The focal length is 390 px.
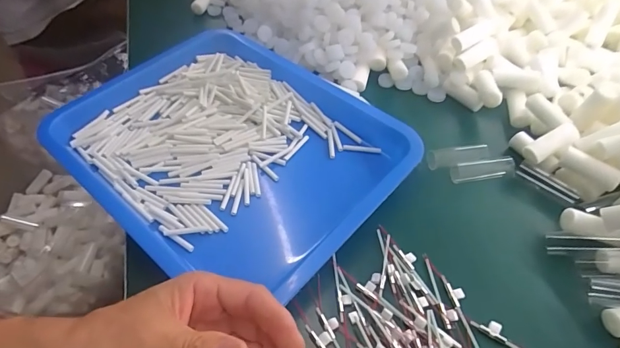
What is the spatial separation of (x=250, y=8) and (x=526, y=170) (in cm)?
40.8

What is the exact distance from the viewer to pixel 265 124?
434 millimetres

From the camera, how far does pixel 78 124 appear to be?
0.430m

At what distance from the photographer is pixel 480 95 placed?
1.466 ft

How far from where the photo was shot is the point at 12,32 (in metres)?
0.890

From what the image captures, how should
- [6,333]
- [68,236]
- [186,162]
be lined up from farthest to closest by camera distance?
[68,236] > [186,162] > [6,333]

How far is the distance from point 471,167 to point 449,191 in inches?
1.36

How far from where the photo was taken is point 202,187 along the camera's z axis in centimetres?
38.6

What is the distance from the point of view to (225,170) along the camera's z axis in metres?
0.400

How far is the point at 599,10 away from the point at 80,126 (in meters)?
0.649

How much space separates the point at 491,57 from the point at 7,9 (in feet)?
3.157

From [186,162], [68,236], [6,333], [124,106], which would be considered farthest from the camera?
[68,236]

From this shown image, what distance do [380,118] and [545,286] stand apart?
0.216 metres

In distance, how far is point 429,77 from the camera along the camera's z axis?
48.6cm

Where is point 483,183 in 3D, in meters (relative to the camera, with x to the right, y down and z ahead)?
(0.175, 0.010, 0.397)

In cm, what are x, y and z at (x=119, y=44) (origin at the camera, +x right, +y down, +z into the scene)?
(-39.8, -27.1, 82.5)

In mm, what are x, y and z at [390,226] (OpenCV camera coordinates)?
(77, 50, 375)

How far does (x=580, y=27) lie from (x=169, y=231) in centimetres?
56.2

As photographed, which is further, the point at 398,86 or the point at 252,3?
the point at 252,3

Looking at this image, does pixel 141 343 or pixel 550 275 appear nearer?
pixel 141 343

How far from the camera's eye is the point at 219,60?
19.50 inches

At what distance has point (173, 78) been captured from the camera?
482mm

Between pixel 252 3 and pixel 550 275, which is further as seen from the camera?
pixel 252 3
